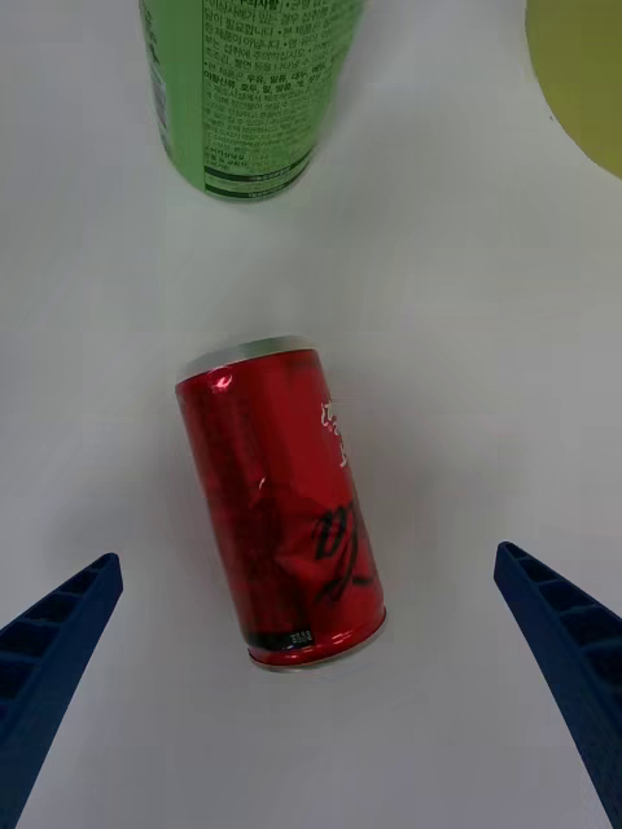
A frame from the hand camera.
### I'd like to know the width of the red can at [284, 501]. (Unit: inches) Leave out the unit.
2.0

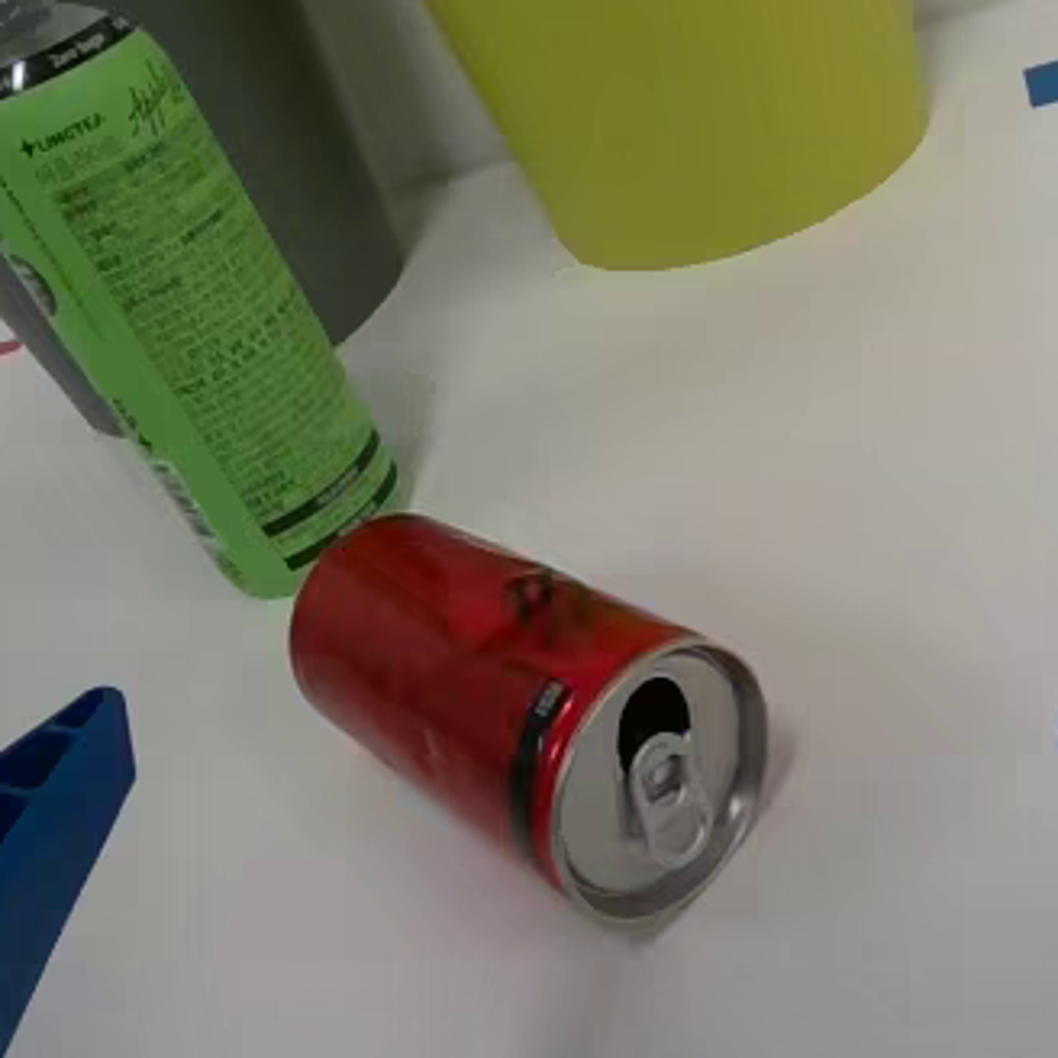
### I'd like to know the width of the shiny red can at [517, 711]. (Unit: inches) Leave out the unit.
2.0

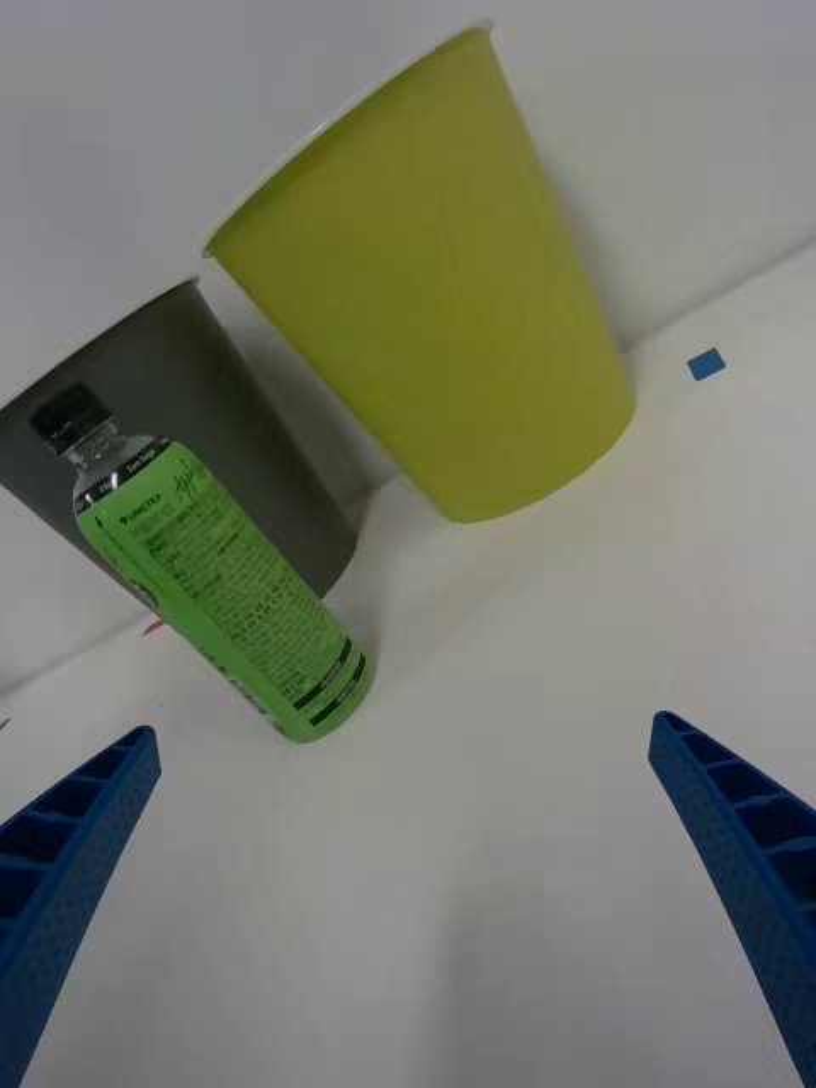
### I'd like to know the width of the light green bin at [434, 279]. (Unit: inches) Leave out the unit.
9.3

